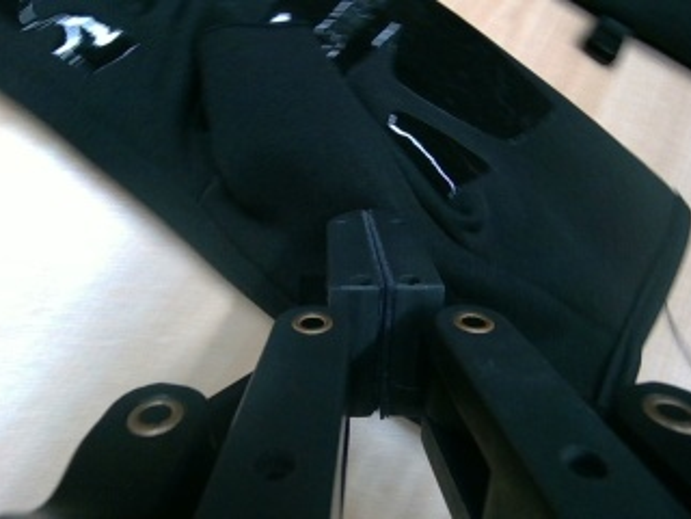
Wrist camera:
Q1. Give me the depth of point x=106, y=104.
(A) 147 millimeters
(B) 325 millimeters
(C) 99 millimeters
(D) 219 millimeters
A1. (C)

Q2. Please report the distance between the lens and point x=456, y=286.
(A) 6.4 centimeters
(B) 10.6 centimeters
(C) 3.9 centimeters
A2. (B)

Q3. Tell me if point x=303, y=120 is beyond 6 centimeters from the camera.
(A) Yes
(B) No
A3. (A)

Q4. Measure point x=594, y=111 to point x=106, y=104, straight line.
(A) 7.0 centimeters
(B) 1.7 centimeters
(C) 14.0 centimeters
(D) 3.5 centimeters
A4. (C)

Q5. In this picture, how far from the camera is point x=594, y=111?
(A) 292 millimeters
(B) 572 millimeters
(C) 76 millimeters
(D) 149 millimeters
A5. (D)

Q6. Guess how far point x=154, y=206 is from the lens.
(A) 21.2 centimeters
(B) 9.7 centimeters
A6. (B)

